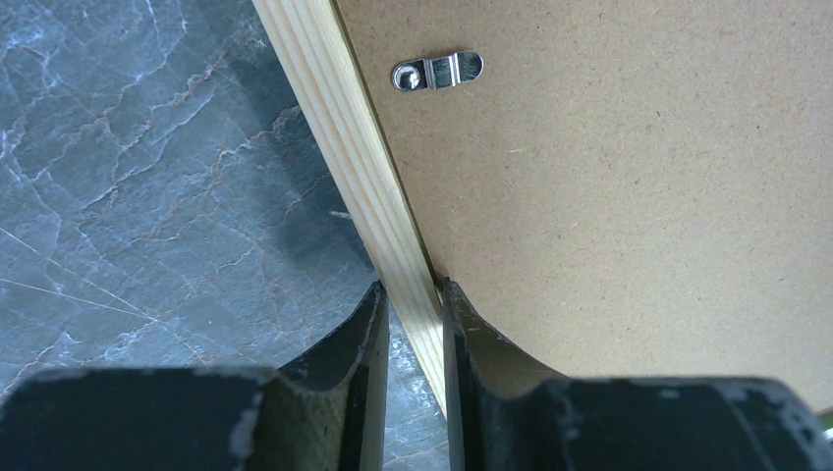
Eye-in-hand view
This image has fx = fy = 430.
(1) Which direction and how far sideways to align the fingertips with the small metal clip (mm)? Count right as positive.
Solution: 7
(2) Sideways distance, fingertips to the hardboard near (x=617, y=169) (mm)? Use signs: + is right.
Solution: 68
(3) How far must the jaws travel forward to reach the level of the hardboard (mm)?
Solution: 28
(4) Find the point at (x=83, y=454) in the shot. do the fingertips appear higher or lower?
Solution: higher
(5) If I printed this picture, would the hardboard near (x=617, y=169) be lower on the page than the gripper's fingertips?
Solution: no
